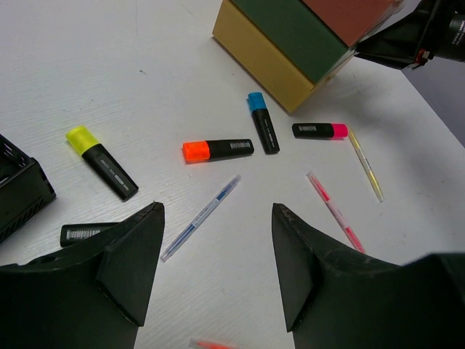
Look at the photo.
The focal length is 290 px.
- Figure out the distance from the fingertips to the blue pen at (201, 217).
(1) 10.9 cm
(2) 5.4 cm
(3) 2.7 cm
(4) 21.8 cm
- 4
